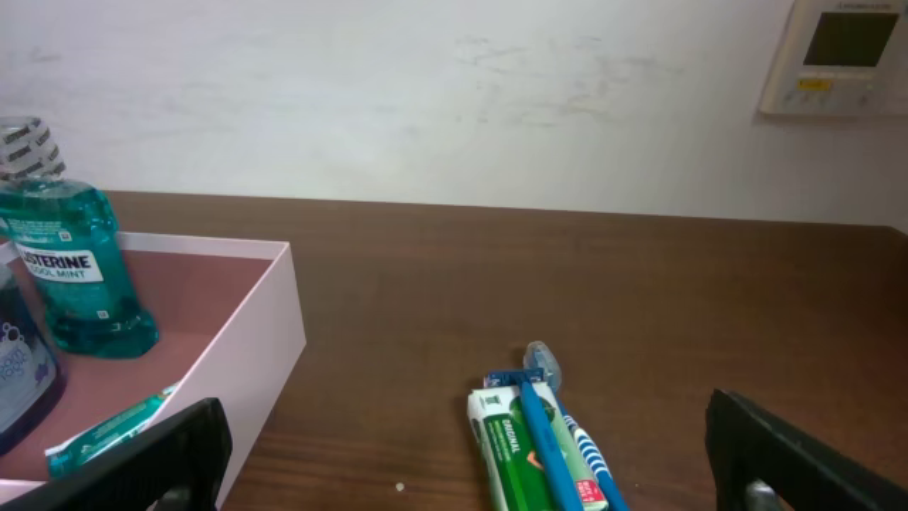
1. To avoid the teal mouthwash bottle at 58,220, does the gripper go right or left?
Right
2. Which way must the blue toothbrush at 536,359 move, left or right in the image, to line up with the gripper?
Left
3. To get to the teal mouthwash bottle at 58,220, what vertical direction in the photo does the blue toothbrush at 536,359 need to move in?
Up
